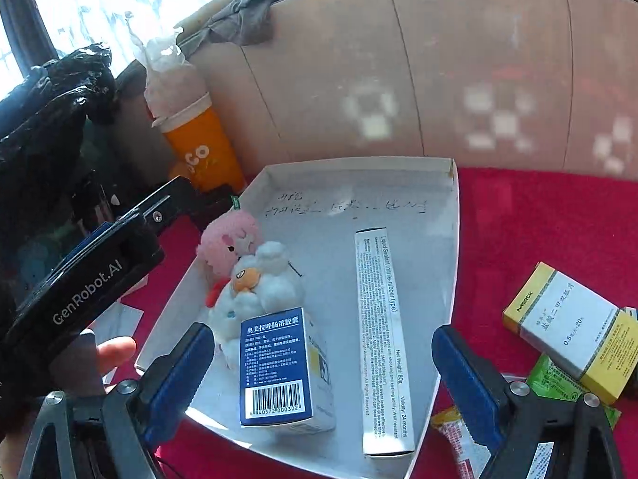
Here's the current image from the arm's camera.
How wide does the hand have to open to take the long liquid sealant carton seen at (x=383, y=334)? Tell me briefly.
Looks like 1.1 inches.
So which is further, the pink plush seen at (x=227, y=237) or the blue medicine box seen at (x=278, y=367)? Tell me briefly.
The pink plush, by depth.
How far back from the lens is the shallow white box seen at (x=359, y=164)? Tell me briefly.
About 13.3 inches.
Which is more close to camera, the white chicken plush seen at (x=256, y=297) or the long liquid sealant carton seen at (x=383, y=334)? Tell me briefly.
The long liquid sealant carton is nearer.
